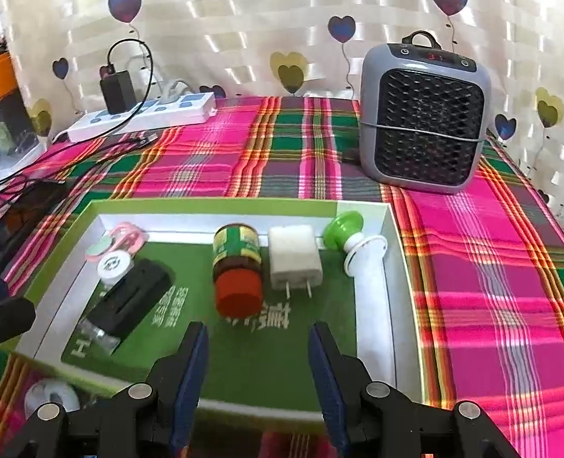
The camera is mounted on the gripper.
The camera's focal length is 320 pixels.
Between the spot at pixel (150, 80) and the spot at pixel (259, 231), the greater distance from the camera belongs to the spot at pixel (150, 80).
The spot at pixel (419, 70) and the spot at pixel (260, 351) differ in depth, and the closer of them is the spot at pixel (260, 351).
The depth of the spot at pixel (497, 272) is 0.20 metres.
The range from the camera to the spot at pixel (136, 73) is 0.47 metres.
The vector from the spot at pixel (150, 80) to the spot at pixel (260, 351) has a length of 0.49 metres.
